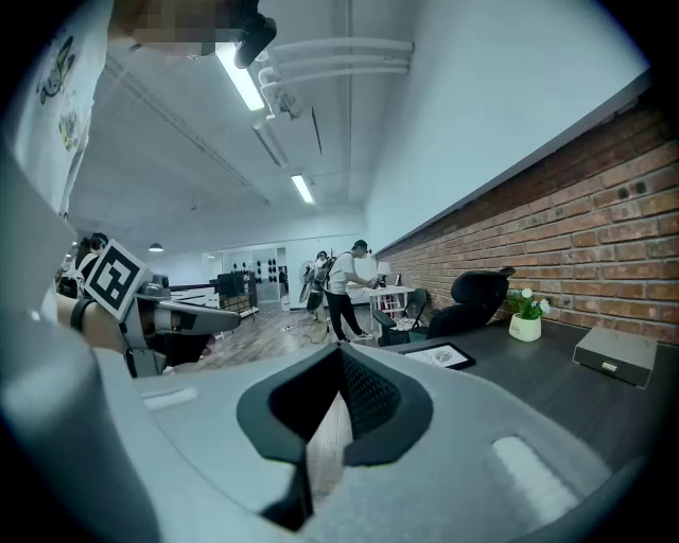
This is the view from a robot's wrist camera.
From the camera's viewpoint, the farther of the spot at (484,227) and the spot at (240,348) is the spot at (240,348).
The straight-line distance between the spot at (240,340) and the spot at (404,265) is 3.02 metres.
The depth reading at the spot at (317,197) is 4.05 metres.
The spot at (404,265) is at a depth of 2.24 metres.
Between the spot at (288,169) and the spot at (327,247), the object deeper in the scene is the spot at (327,247).
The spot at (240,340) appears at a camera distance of 2.45 metres.
